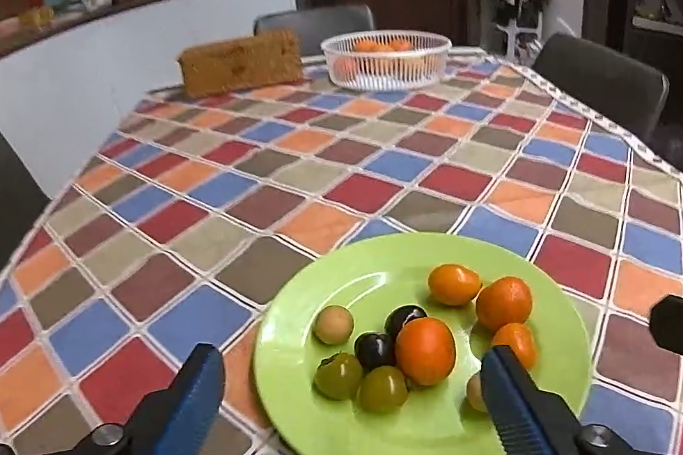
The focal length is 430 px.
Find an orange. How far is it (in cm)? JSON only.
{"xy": [425, 348], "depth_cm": 23.7}
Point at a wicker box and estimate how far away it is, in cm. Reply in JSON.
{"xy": [266, 60], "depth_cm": 80.8}
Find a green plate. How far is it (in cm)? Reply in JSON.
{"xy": [436, 449], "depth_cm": 21.1}
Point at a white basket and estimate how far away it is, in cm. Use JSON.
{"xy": [370, 72], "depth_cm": 75.9}
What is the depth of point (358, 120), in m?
0.634
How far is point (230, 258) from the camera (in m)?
0.380
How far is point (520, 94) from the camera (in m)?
0.724
